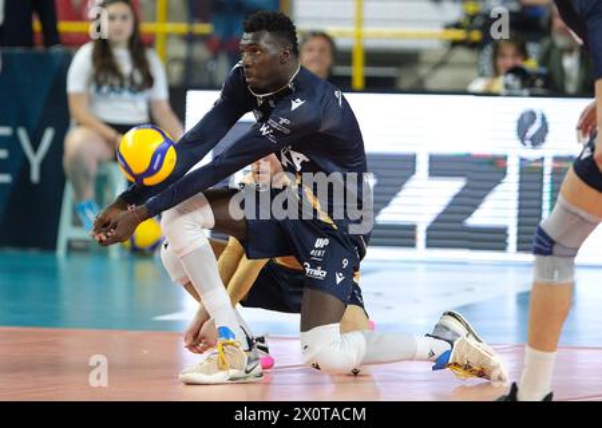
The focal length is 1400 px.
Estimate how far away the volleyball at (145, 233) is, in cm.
1118.8
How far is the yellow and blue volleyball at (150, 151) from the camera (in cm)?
585.5
